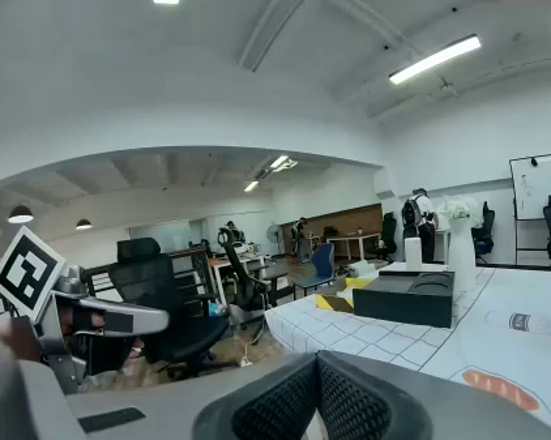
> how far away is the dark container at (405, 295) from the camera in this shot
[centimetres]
36.7 centimetres
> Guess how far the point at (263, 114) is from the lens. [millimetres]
2728 millimetres
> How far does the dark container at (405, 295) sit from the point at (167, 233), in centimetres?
697.7 centimetres
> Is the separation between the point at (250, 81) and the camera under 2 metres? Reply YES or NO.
NO
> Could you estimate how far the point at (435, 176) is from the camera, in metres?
2.883 metres
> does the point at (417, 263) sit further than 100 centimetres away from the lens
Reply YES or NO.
NO
